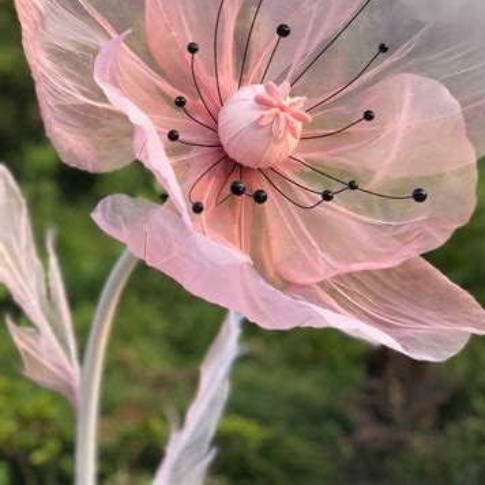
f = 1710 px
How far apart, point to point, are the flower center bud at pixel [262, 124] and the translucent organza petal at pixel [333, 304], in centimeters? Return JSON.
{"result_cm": 14.9}
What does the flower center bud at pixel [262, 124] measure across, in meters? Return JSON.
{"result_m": 0.074}
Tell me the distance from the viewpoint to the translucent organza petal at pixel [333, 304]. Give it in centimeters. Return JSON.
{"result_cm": 129.7}
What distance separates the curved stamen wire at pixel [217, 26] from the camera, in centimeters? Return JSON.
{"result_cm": 138.3}
